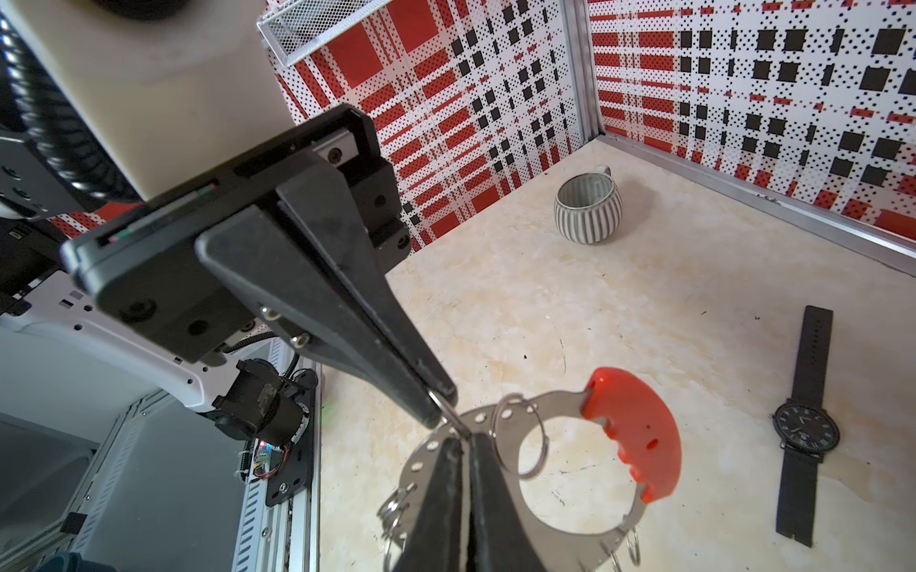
In the camera image, with column numbers increasing leftward, does the black wristwatch at (806, 431) have a larger or smaller column number than the gripper?
A: smaller B: larger
A
Slicing the image top to bottom at a point between the black wristwatch at (806, 431) and the striped grey cup at (588, 209), would the black wristwatch at (806, 431) be in the left or right half?
A: left B: right
B
Which would a tape measure from the camera show a bigger reading for, the black wristwatch at (806, 431) or the striped grey cup at (588, 209)?
A: the striped grey cup B: the black wristwatch
A
If the photo were read like a map with north at the top, which of the black wristwatch at (806, 431) or the striped grey cup at (588, 209) would be further south?
A: the striped grey cup B: the black wristwatch
B
